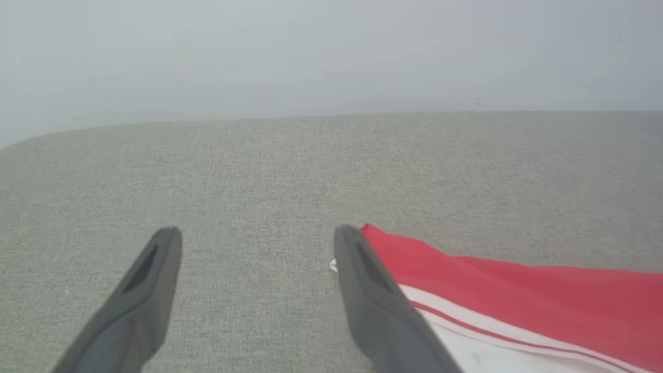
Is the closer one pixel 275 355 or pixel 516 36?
pixel 275 355

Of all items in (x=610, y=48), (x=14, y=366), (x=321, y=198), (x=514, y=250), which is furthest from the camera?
(x=610, y=48)

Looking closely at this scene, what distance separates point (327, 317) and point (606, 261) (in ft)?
0.630

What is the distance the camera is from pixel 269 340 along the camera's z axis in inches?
8.48

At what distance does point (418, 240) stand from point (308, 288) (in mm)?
85

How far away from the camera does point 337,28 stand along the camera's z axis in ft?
1.846

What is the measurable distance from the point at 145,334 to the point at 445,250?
0.234 meters

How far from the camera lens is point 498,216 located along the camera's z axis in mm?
310

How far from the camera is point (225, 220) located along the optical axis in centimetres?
29.4

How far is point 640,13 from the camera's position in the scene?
60.0 centimetres

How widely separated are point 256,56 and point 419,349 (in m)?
0.564

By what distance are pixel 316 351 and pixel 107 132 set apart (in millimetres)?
375

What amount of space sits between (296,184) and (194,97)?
35.2 cm

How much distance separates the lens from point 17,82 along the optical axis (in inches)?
21.81

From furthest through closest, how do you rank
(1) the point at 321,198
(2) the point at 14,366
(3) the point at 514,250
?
1. (1) the point at 321,198
2. (3) the point at 514,250
3. (2) the point at 14,366

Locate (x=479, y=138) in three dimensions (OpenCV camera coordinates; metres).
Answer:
(0.148, -0.048, 0.419)

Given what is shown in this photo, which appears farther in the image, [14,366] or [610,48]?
[610,48]

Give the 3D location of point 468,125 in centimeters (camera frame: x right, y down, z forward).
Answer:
(14.5, -6.5, 44.6)

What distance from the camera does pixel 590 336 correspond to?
22.7 centimetres

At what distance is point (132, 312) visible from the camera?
71 mm

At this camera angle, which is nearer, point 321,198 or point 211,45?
point 321,198

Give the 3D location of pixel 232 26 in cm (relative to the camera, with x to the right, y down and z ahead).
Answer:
(-14.0, -22.6, 54.4)

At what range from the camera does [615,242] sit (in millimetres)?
293
